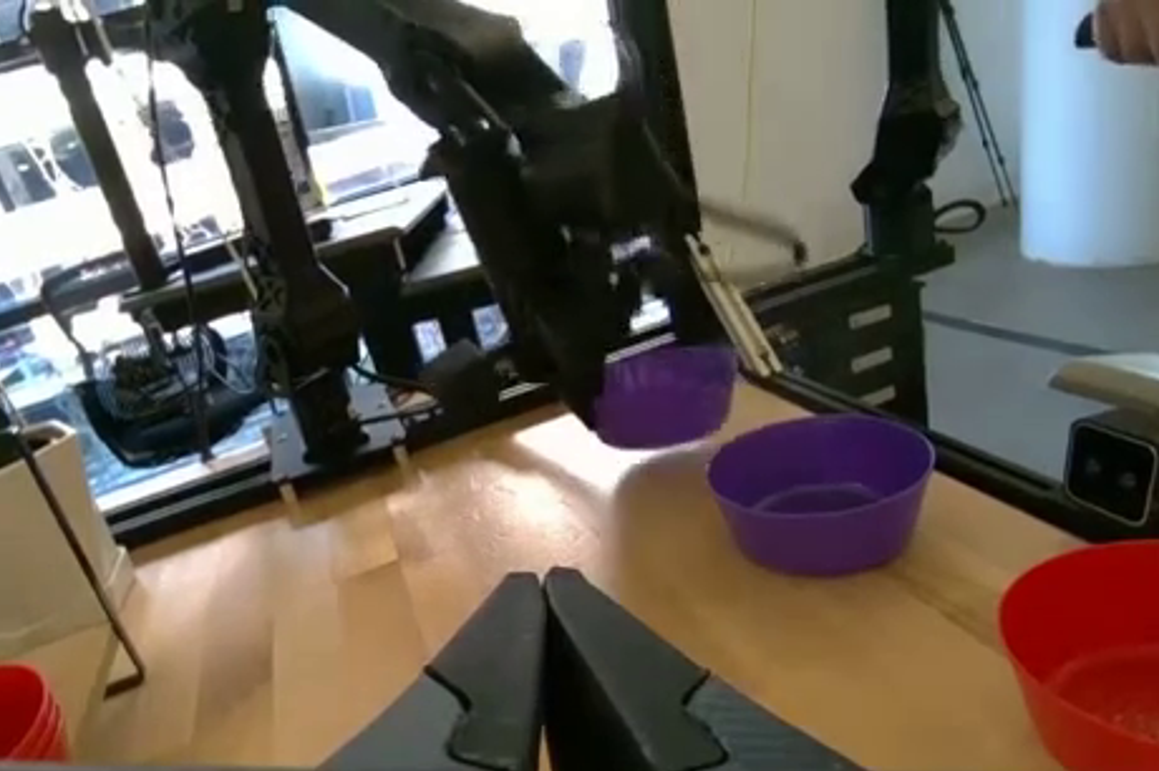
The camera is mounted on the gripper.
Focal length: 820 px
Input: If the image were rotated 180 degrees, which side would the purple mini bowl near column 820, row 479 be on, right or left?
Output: Left
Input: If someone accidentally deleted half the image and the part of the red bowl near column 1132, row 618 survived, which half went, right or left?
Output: Left
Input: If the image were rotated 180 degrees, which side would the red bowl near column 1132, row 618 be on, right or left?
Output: Left
